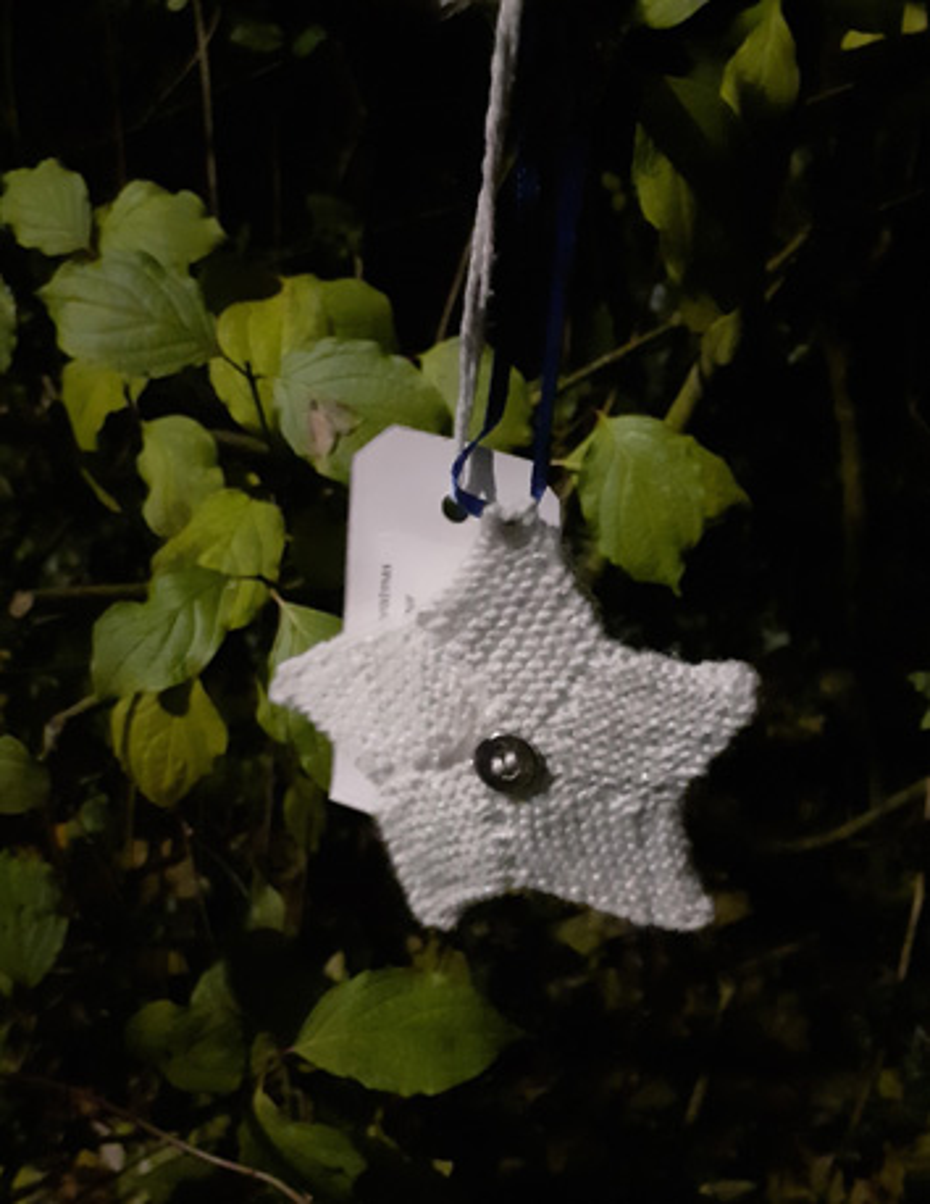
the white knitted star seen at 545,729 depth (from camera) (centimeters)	34.7
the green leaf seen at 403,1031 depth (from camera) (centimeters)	41.7
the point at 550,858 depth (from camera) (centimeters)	35.8
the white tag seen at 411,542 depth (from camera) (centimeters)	36.5
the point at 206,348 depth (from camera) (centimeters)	40.1
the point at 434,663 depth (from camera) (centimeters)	35.0
